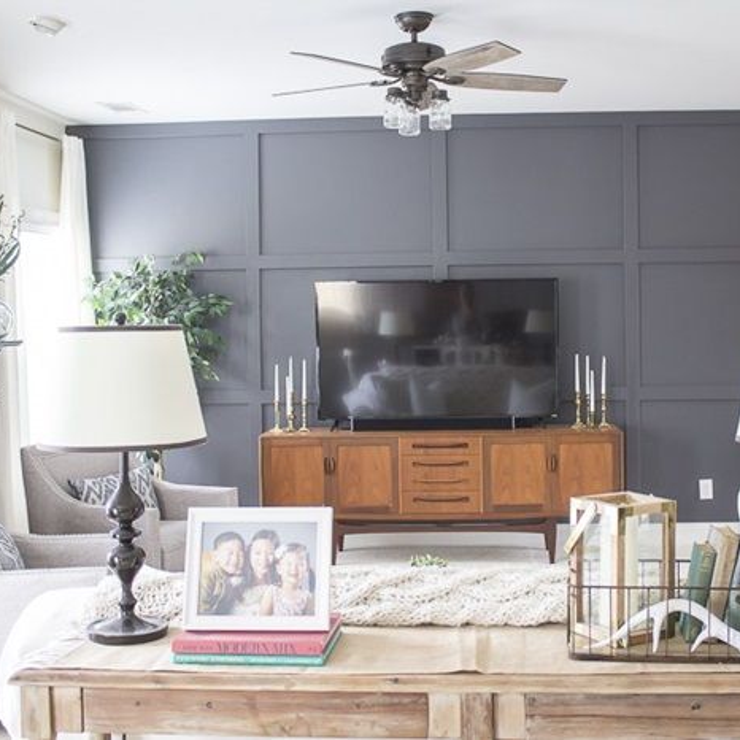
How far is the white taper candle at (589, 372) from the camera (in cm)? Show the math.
Edge pixels: (588, 354), (589, 393)
Physical size ≈ 24.3 cm
Size in the image = √((589 − 588)² + (393 − 354)²) = 39 px
Focal length ≈ 1070 px
Distance from the camera = focal length × physical size / size in the image = 1070 × 24.3 / 39 = 666.7 cm
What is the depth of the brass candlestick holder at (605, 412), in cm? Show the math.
Edge pixels: (603, 394), (605, 429)
Physical size ≈ 21.3 cm
Size in the image = √((605 − 603)² + (429 − 394)²) = 35 px
Distance from the camera = focal length × physical size / size in the image = 1070 × 21.3 / 35 = 651.2 cm
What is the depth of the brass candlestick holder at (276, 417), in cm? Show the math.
Edge pixels: (276, 398), (276, 432)
Physical size ≈ 20.9 cm
Size in the image = 432 − 398 = 34 px
Distance from the camera = focal length × physical size / size in the image = 1070 × 20.9 / 34 = 657.7 cm
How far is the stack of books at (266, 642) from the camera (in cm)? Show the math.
Edge pixels: (172, 656), (339, 638)
Physical size ≈ 30.6 cm
Size in the image = √((339 − 172)² + (656 − 638)²) = 168 px
Distance from the camera = focal length × physical size / size in the image = 1070 × 30.6 / 168 = 194.9 cm
